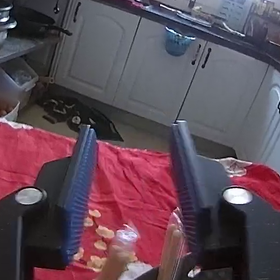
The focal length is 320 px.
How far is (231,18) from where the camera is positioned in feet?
7.121

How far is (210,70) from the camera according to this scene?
1841 millimetres

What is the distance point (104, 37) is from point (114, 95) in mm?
367

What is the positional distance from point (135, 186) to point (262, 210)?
440mm

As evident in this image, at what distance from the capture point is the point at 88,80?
1971 mm

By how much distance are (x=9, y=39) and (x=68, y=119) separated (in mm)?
594

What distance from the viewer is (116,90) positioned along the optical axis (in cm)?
198.2

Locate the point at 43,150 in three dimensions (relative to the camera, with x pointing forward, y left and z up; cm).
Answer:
(51.8, 15.6, -2.1)

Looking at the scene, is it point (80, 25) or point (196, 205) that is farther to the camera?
point (80, 25)

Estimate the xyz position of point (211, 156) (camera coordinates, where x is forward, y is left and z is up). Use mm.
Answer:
(2065, -455, -117)

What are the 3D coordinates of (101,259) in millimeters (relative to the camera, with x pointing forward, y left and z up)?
(363, 43, -143)

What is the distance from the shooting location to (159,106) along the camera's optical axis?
1.990 m

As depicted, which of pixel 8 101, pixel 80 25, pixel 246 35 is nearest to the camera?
pixel 8 101

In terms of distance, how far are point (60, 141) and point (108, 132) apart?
4.396 feet

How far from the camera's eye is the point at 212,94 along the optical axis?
6.255ft

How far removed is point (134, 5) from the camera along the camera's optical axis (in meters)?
1.729

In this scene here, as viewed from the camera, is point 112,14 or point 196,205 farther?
point 112,14

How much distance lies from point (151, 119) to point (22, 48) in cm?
93.5

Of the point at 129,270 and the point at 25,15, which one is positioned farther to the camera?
the point at 25,15

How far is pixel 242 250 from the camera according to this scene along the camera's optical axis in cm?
7.1

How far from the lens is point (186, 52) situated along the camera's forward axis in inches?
71.20

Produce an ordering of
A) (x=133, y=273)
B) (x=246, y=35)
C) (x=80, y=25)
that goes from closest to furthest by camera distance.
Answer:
(x=133, y=273)
(x=80, y=25)
(x=246, y=35)

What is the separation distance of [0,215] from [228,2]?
7.862ft
